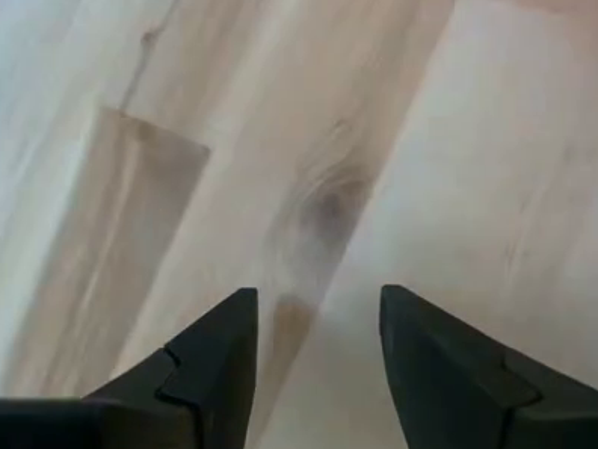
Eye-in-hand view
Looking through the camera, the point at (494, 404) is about 6.1 cm away.
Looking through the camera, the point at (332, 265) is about 11.7 cm away.
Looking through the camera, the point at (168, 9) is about 14.0 cm away.
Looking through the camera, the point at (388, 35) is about 12.3 cm away.
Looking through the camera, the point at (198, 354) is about 7.2 cm away.
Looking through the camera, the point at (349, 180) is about 12.0 cm away.
